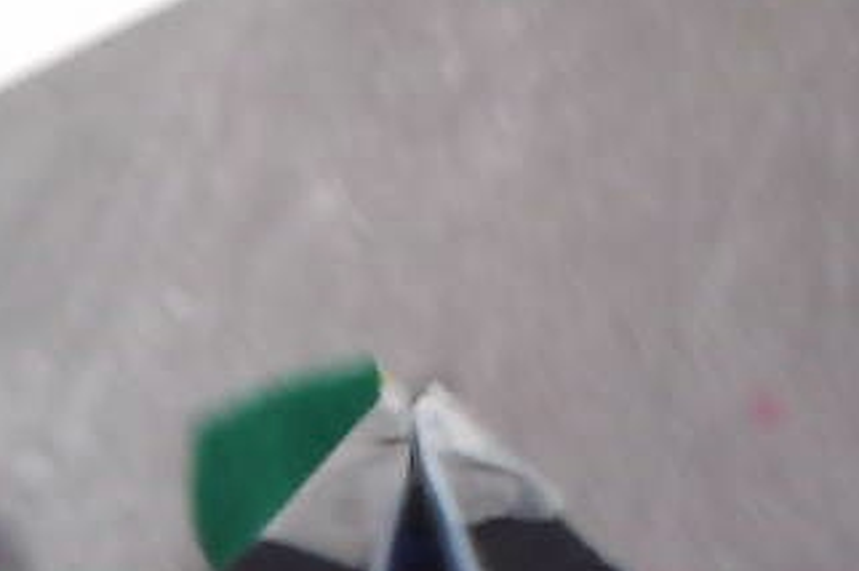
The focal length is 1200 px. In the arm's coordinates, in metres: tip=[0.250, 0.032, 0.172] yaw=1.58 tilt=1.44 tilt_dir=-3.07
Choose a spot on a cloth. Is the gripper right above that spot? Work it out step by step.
Cloth: pixel (276, 454)
Spot straight below the gripper: below the picture
Gap right in the picture ≈ -0.100 m
Gap up in the picture ≈ 0.162 m
Picture right, in the arm's axes = (cos(yaw), sin(yaw)) = (cos(1.58), sin(1.58)) = (-0.009, 1.000)
Picture up, in the arm's axes = (-sin(yaw), cos(yaw)) = (-1.000, -0.009)
Move = gap right × picture right + gap up × picture up = -0.100 × (-0.009, 1.000) + 0.162 × (-1.000, -0.009) = (-0.161, -0.101) m
Target = tip + move = (0.250, 0.032) + (-0.161, -0.101) = (0.089, -0.069) m
Length of the move = √((-0.161)² + (-0.101)²) = 0.190 m
Lined up (within 0.02 m)? 0.190 ≥ 0.02, so no
